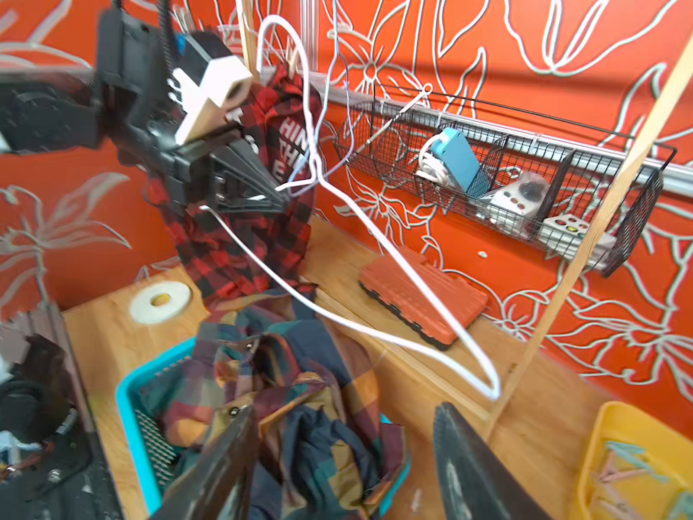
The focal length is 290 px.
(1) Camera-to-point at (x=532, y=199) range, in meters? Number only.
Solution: 0.475
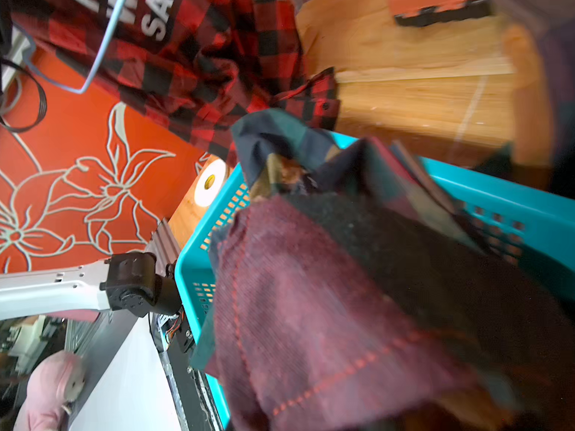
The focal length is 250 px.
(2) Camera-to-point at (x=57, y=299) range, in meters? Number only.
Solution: 0.355
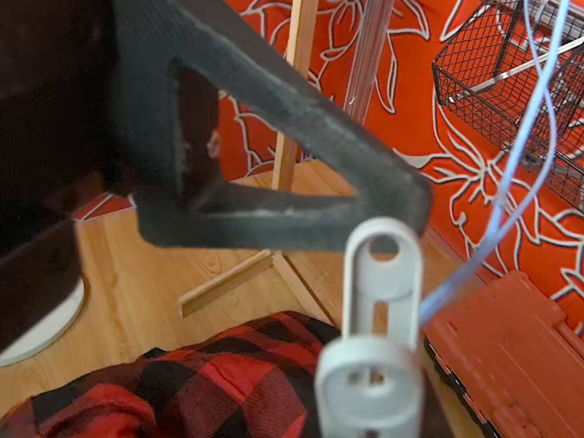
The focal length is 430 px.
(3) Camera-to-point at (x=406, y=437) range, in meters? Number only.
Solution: 0.066
